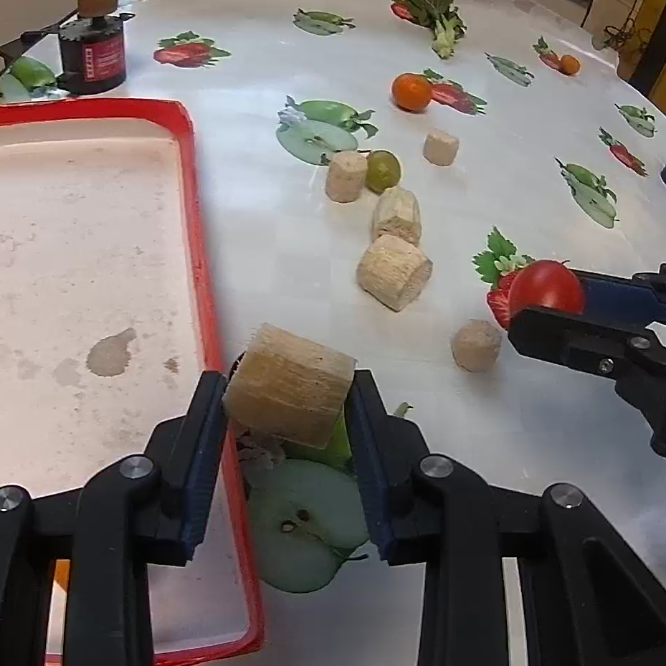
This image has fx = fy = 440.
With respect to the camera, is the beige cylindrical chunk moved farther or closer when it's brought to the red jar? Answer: farther
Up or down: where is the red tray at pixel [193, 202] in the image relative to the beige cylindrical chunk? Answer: up
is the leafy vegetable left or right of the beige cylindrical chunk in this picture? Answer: right
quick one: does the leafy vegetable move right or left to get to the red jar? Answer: left
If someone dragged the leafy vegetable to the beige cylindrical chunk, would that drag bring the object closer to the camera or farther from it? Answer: closer
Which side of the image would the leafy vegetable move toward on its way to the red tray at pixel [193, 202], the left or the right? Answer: left
